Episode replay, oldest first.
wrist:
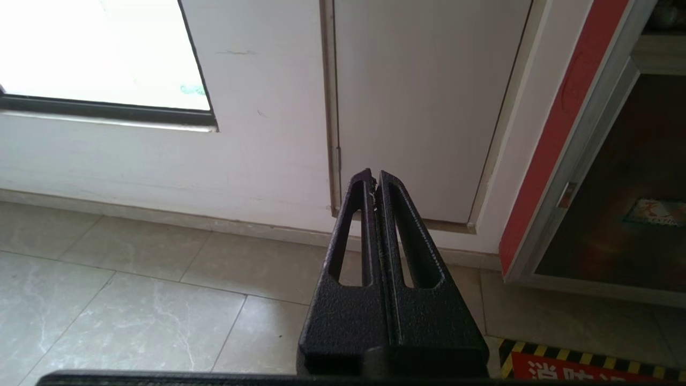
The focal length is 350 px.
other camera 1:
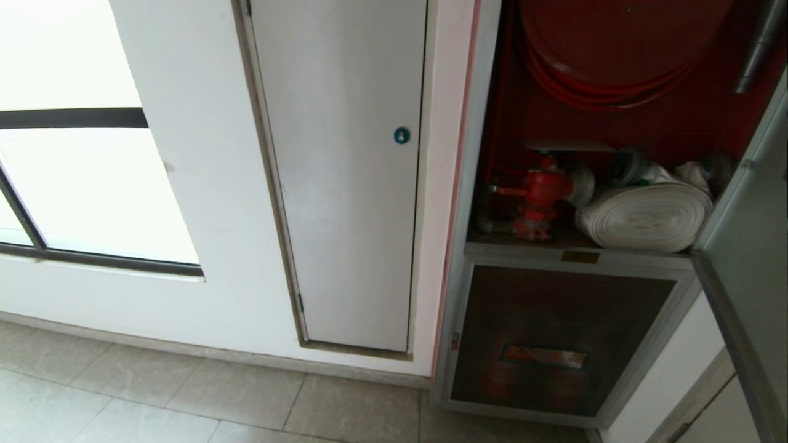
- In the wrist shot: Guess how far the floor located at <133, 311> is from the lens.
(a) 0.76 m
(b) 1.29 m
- b
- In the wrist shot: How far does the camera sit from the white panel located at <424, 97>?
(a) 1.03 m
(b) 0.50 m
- a
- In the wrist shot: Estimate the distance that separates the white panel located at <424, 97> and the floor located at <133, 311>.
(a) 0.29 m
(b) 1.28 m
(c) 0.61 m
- b
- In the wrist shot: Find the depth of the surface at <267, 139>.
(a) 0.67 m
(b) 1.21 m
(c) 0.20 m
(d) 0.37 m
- b
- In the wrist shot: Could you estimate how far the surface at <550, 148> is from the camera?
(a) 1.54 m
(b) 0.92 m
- b
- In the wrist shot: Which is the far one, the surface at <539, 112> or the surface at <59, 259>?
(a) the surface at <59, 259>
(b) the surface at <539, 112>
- a
